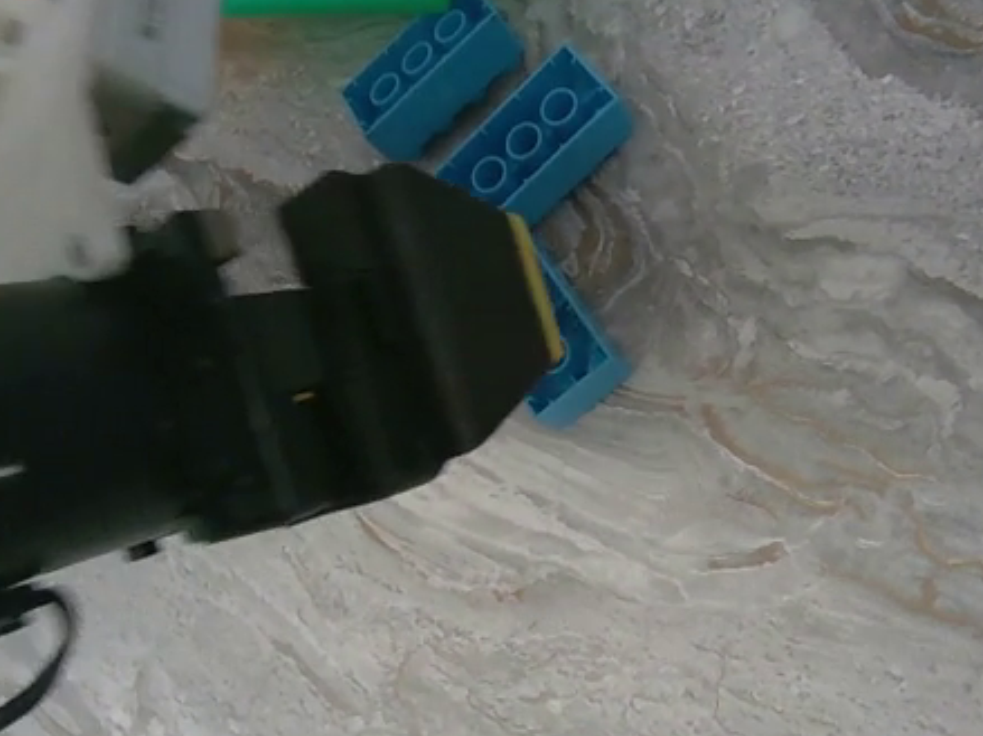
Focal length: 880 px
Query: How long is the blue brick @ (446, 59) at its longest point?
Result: Around 6.3 cm long.
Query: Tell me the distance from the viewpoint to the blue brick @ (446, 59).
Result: 30.3 cm.
